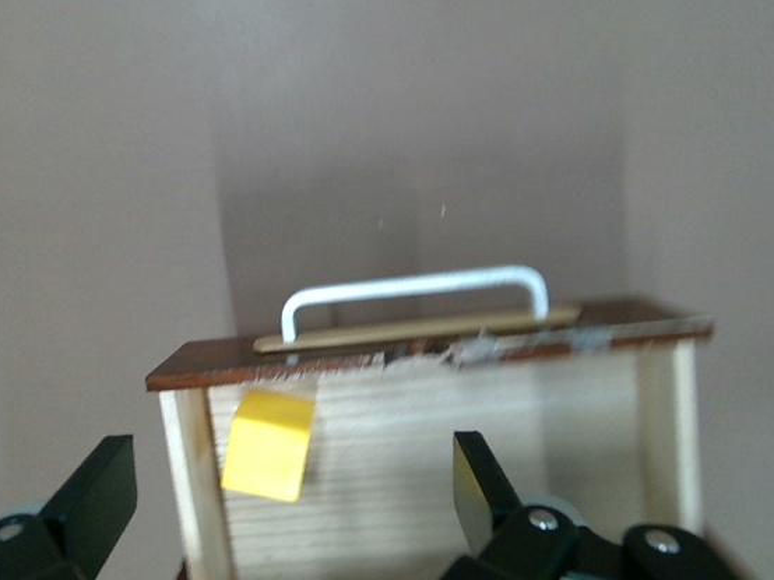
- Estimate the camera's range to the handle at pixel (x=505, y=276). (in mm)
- 329mm
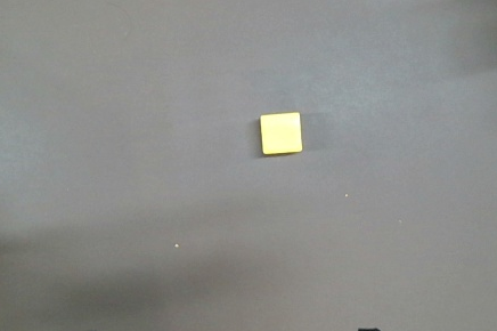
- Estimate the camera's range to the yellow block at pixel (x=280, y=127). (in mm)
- 562mm
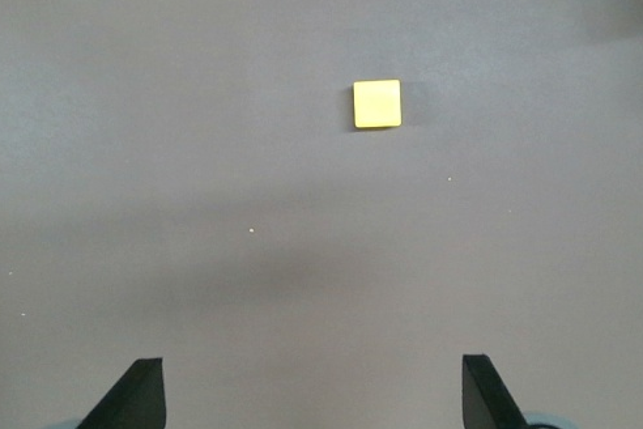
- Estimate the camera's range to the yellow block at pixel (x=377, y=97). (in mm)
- 552mm
